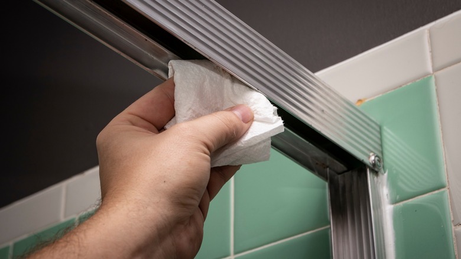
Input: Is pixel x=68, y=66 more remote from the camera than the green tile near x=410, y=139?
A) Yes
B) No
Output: A)
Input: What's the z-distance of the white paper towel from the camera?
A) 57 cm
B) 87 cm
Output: B)
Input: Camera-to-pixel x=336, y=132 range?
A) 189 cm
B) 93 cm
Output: B)
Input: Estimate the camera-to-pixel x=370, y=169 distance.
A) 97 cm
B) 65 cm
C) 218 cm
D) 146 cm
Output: A)
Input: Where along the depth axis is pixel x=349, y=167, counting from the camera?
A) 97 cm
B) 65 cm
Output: A)
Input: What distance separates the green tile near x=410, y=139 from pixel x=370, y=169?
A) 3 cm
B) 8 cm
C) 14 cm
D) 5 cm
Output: D)
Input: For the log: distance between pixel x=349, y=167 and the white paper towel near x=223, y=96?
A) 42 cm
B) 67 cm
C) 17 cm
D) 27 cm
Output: C)
